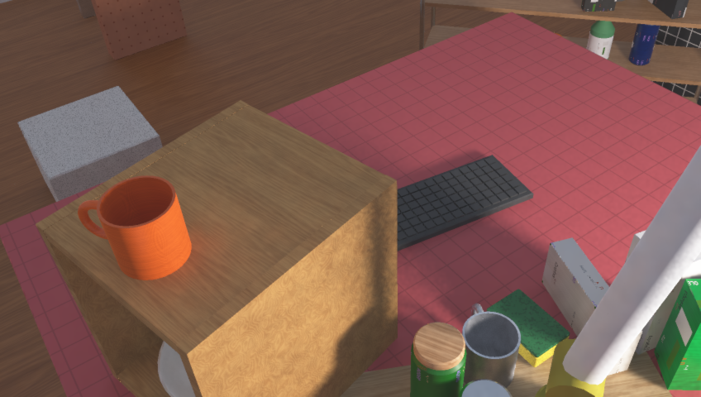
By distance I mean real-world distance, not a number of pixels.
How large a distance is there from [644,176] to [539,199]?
0.212 meters

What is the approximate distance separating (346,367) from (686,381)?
1.510 feet

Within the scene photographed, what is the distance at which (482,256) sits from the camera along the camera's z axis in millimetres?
1119

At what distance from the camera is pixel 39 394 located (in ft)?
5.573

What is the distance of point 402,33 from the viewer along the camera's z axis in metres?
2.978

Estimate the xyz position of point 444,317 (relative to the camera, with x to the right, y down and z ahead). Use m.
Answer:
(0.145, 0.183, 1.030)

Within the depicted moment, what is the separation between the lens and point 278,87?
8.869 ft

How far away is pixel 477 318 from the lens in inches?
36.71

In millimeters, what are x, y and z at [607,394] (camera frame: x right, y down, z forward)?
(353, 270, 919)

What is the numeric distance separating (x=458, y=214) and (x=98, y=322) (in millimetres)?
612

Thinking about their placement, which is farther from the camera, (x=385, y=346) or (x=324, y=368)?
(x=385, y=346)

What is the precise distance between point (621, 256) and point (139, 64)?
2352 millimetres

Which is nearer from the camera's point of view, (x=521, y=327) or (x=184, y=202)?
(x=184, y=202)

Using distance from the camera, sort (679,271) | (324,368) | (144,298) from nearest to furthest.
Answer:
(679,271) < (144,298) < (324,368)

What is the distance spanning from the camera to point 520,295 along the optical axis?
1015mm

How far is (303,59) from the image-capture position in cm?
285.7

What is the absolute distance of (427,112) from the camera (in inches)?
56.46
